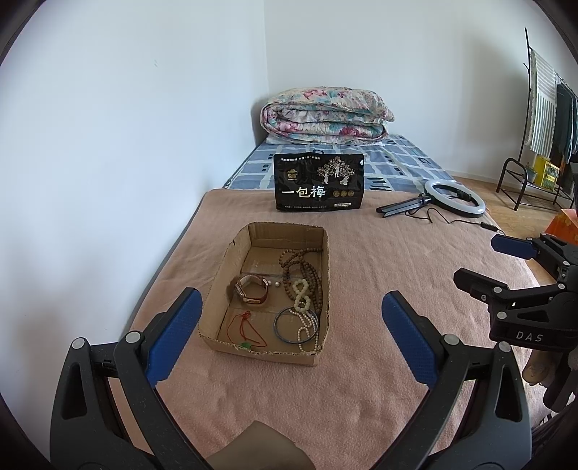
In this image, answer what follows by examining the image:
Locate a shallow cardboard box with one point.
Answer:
[323, 249]

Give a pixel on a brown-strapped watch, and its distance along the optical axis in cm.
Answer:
[251,289], 38.7 cm

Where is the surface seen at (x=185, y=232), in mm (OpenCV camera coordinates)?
(-273, 10, 543)

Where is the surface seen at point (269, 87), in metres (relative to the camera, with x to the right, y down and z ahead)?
(-0.147, -1.033, 1.394)

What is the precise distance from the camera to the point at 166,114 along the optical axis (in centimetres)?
42.1

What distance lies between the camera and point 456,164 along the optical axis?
1.537 meters

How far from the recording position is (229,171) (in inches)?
33.87

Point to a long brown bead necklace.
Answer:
(304, 268)

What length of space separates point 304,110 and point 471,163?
65.87 inches

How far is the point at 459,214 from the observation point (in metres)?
0.551

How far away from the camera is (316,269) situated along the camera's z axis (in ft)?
1.374

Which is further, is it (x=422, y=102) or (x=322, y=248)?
(x=422, y=102)

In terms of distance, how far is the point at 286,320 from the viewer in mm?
333

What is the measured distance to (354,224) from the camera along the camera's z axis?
0.541m

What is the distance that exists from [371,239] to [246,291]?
29.9 cm

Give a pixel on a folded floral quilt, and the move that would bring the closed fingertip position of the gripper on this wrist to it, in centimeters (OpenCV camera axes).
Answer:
[325, 117], offset (19.2, -63.4, 96.1)

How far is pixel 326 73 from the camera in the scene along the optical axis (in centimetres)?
129.5

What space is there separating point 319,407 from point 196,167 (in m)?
0.647

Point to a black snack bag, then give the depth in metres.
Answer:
(318, 186), 0.562 metres

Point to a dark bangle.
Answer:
(285, 325)

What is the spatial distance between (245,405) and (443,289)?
1.313 ft

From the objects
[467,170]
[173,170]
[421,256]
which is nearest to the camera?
[421,256]
